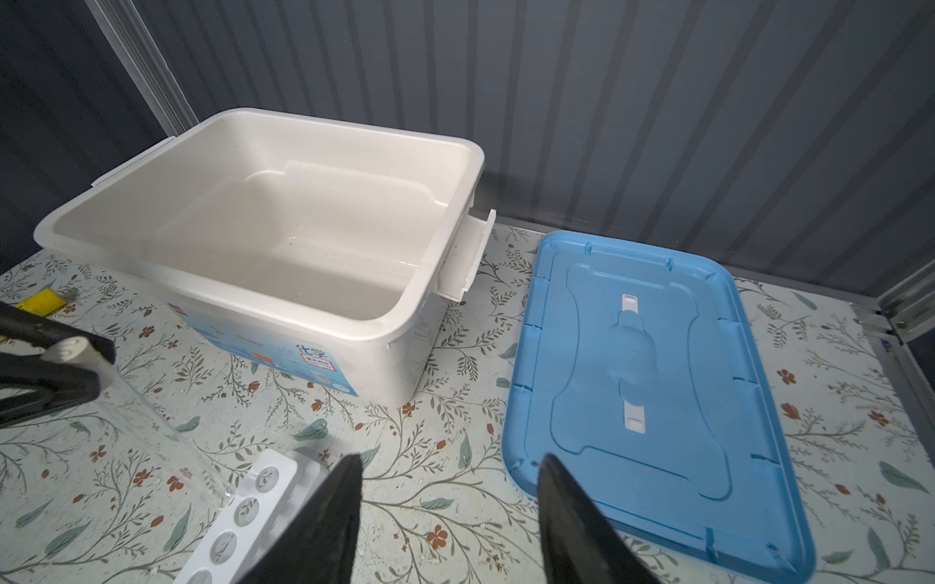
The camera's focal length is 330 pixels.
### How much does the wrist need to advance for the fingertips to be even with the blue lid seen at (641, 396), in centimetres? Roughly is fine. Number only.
19

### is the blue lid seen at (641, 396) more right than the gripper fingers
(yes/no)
yes

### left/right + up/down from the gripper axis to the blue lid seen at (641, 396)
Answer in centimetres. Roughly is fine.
right by 20, down by 16

